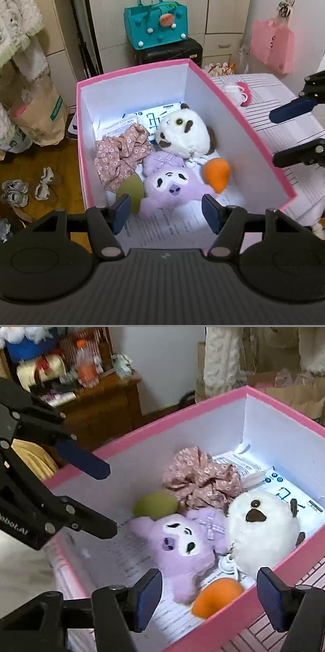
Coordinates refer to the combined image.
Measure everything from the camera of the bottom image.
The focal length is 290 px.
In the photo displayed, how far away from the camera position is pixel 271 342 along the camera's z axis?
119.4 centimetres

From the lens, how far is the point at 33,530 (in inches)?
6.18

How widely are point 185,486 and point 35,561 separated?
1.524 ft

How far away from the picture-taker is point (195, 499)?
1.145 feet

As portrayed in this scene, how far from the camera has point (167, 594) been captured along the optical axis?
290 mm

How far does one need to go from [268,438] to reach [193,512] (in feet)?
0.49

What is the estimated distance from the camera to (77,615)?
92 millimetres

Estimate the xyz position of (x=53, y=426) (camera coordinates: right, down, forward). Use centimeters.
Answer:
(-9.1, -5.3, 23.2)

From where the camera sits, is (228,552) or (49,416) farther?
(228,552)

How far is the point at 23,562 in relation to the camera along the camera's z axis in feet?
2.08

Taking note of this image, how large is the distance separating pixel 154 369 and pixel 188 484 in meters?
1.23

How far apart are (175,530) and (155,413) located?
1378 mm

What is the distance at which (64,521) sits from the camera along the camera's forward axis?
18.2 cm

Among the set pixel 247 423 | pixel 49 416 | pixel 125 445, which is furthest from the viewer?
pixel 247 423

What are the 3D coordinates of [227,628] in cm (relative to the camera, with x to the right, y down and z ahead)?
(4.8, 10.7, 20.6)

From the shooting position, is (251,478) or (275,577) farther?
(251,478)

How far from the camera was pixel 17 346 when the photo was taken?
883 mm

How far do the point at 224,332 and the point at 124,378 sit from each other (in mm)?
391

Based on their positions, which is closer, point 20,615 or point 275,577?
point 20,615

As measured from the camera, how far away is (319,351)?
942 millimetres

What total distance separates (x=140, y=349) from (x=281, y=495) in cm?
123.1

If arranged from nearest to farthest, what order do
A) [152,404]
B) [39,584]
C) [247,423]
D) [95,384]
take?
[247,423] → [39,584] → [95,384] → [152,404]

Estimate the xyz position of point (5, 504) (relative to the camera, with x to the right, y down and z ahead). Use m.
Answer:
(-0.087, 0.007, 0.147)
